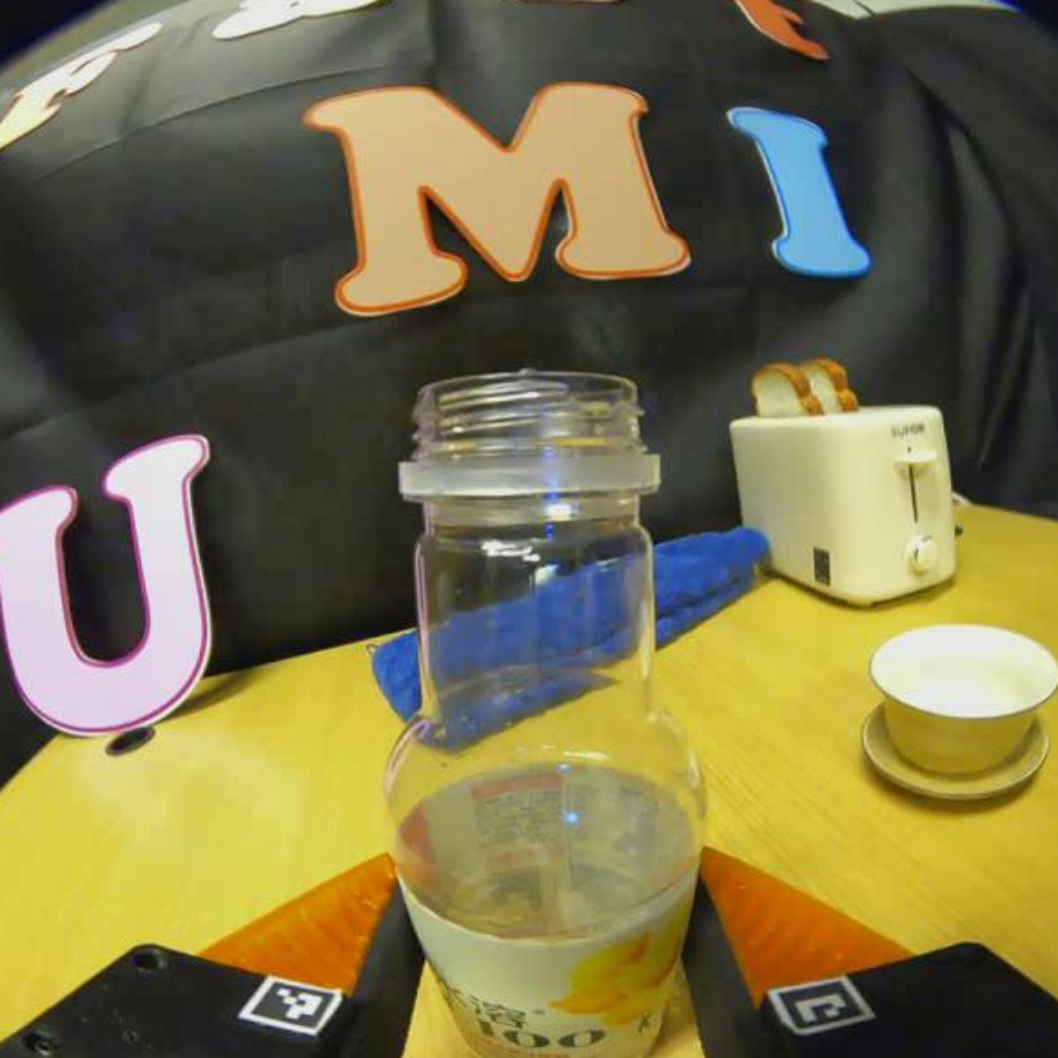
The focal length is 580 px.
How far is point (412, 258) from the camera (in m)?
0.435
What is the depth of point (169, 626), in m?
0.451
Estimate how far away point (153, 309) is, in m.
0.386
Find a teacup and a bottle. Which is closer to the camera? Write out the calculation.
Teacup: at (964, 675), depth: about 21.4 cm
Bottle: at (545, 775), depth: about 8.2 cm
Depths: 8.2 < 21.4
Closer to the camera: bottle
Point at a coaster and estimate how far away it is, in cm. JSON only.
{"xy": [940, 784], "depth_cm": 18.3}
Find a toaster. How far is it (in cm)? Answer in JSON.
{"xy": [842, 476], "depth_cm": 38.2}
